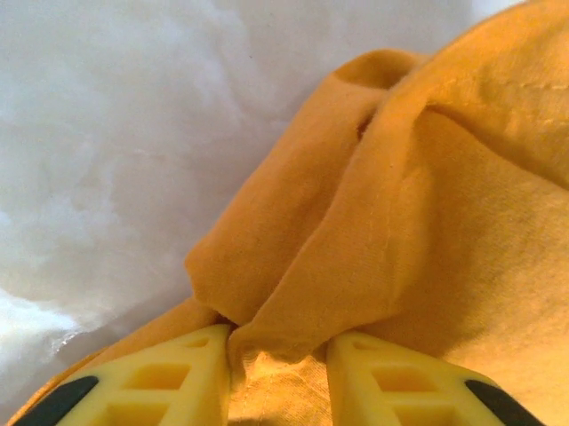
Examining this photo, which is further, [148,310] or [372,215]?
[148,310]

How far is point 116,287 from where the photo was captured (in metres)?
0.098

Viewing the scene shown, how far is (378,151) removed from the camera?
71 millimetres

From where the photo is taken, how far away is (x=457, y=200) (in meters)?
0.076

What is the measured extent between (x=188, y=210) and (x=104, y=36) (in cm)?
4.8

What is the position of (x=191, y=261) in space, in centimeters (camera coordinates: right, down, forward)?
(-2.0, 1.1, 8.1)

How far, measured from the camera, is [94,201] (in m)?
0.092

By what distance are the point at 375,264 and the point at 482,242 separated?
2.4cm

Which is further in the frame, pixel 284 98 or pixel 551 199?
pixel 284 98

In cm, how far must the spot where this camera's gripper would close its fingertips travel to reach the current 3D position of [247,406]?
2.3

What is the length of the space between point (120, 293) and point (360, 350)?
0.219ft

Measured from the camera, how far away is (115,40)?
3.36 inches

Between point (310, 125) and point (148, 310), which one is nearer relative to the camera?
point (310, 125)

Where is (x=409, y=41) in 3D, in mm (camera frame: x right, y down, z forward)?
(37, -50, 99)

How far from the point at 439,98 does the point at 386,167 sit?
0.019 meters

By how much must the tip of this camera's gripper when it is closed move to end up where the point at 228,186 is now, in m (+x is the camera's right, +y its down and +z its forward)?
(-0.015, -0.042, 0.004)

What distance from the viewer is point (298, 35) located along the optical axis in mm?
93

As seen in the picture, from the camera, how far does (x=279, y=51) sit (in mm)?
93

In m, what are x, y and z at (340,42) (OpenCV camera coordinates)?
(0.017, -0.048, 0.095)

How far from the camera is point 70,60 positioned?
8.5cm

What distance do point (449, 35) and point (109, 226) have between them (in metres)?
0.110

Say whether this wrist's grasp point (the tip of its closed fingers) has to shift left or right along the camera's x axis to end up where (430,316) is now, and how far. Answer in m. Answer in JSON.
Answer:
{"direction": "right", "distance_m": 0.035}

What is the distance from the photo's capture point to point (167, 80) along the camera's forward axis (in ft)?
0.293

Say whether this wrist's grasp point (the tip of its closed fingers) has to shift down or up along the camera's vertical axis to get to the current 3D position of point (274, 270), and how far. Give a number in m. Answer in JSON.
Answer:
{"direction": "up", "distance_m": 0.022}
